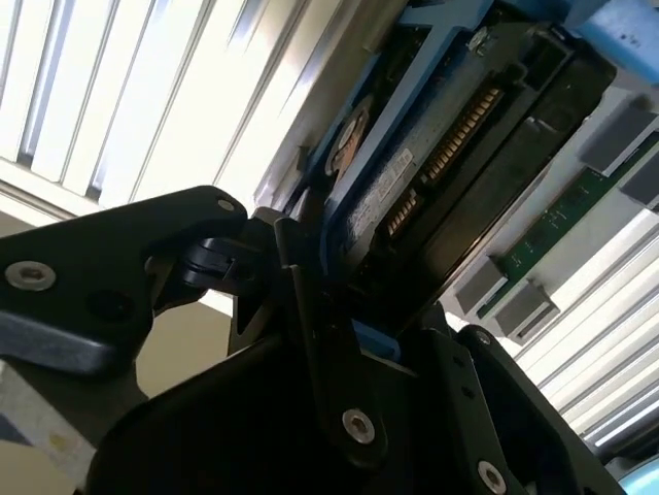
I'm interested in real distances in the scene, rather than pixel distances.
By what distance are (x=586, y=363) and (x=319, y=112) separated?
28.3 centimetres

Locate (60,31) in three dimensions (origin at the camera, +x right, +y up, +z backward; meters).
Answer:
(-0.136, 0.111, -0.203)

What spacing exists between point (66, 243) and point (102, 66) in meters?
0.185

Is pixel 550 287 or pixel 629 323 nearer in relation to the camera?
pixel 550 287

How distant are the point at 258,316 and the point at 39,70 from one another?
210 mm

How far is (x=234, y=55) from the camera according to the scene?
0.209 m

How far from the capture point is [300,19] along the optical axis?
201 millimetres

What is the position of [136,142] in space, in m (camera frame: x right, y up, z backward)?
(-0.111, 0.062, -0.231)

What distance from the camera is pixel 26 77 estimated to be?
0.703ft

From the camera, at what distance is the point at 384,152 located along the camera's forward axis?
0.121 m

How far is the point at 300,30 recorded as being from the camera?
204 mm

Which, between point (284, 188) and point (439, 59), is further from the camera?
point (284, 188)

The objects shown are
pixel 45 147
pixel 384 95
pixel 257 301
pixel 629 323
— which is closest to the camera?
pixel 257 301

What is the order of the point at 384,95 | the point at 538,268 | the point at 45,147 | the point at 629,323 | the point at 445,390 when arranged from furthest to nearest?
1. the point at 629,323
2. the point at 538,268
3. the point at 45,147
4. the point at 384,95
5. the point at 445,390

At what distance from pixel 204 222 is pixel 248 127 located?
15.0cm

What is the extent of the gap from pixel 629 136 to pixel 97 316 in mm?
256

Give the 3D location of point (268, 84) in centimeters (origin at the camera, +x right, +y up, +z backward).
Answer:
(-3.3, 8.9, -21.6)

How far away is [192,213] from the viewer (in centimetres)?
9.2

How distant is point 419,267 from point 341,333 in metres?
0.029

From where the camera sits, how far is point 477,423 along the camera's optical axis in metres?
0.077

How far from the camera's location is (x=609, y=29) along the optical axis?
0.074m

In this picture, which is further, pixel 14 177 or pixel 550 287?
pixel 550 287

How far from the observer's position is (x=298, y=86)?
21.7 cm
